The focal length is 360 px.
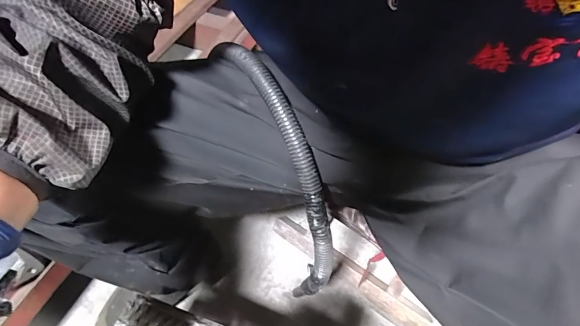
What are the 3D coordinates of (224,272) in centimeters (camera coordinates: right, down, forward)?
(-12.1, 20.3, 66.6)

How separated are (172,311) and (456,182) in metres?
0.35

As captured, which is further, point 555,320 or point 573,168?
point 573,168

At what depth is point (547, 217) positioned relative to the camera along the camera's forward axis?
0.28 m

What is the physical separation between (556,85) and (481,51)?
0.04 m

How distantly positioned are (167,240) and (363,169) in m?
0.29

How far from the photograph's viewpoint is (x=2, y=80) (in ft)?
0.74

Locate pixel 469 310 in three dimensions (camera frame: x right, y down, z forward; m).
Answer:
(0.154, 0.127, 0.308)

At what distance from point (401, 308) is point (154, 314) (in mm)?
379

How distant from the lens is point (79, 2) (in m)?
0.23

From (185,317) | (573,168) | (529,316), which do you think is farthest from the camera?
(185,317)

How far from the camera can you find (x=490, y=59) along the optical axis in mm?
173

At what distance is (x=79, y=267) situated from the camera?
1.468ft

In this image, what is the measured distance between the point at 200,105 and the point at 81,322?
1.705 ft

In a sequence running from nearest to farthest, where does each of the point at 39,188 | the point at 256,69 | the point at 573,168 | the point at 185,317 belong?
the point at 39,188 → the point at 573,168 → the point at 256,69 → the point at 185,317

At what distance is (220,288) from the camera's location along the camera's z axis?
0.65m

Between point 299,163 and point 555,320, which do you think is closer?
point 555,320

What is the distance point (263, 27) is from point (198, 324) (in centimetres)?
35.0

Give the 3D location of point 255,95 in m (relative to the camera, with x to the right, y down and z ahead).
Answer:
(-0.035, -0.068, 0.363)

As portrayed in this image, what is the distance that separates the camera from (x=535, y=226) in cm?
27.7

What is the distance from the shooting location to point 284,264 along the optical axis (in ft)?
2.19

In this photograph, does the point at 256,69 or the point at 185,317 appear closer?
the point at 256,69

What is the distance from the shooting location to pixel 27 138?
214mm
